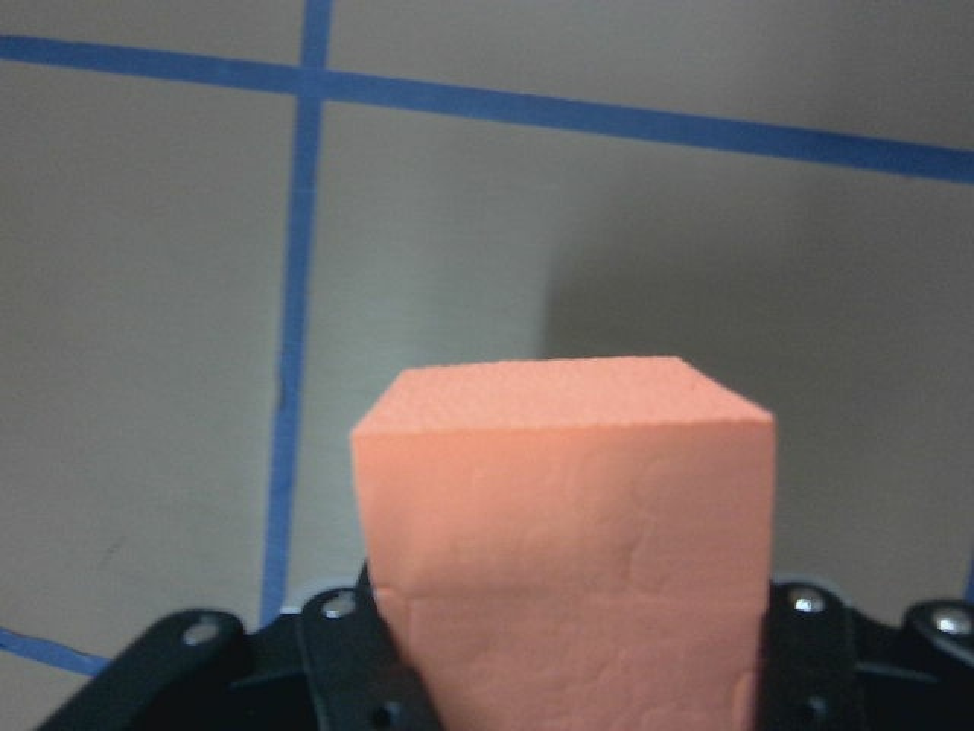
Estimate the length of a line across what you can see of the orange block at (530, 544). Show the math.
Physical size ~ 6.6 cm
Edges: (367, 544), (769, 544)
Apparent size = 769 - 367 = 402 px
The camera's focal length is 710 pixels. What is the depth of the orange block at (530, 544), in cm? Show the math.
Distance = focal length * physical size / apparent size = 710 * 6.6 / 402 = 11.7 cm
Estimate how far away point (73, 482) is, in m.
0.284
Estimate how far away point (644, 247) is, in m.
0.237
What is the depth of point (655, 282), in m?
0.238
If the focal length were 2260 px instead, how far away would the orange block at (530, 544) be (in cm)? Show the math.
Distance = focal length * physical size / apparent size = 2260 * 6.6 / 402 = 37.1 cm
